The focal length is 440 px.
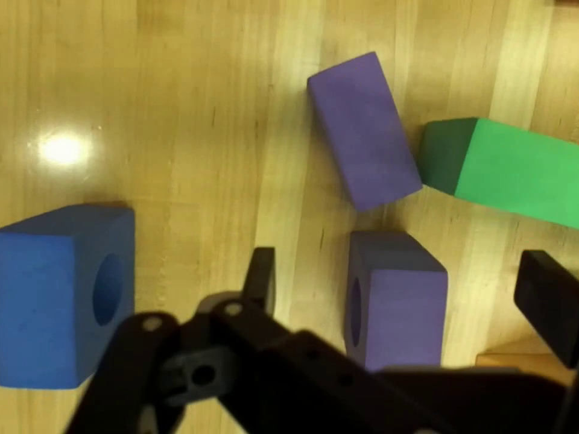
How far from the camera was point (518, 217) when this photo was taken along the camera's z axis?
0.914 feet

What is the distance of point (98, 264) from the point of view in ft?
0.751

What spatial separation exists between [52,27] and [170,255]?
0.147 m

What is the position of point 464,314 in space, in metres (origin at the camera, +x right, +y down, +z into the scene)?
(0.117, 0.066, 0.290)

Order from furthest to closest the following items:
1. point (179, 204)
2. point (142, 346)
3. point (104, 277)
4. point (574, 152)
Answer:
point (179, 204), point (104, 277), point (574, 152), point (142, 346)

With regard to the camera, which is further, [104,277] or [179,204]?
[179,204]

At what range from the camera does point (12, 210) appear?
0.279 m

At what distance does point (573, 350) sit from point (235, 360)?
0.315ft

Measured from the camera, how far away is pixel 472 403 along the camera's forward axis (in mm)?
84

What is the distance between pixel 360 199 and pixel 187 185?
10.7cm

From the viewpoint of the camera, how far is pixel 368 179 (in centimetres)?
23.6

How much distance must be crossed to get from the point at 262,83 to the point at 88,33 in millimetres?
102

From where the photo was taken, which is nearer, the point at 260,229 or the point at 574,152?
the point at 574,152

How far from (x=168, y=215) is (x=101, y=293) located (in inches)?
2.29

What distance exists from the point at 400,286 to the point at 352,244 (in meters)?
0.066

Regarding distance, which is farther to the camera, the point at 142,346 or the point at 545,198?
the point at 545,198

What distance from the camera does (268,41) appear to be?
0.852 ft

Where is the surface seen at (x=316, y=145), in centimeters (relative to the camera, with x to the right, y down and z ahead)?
(1.7, -4.4, 27.0)

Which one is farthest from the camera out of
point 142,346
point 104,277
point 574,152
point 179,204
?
point 179,204

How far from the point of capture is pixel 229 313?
0.112 m

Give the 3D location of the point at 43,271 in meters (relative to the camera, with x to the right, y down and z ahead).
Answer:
(-0.109, 0.024, 0.204)

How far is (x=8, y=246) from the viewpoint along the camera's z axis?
0.202 m

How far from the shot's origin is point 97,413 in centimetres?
8.2
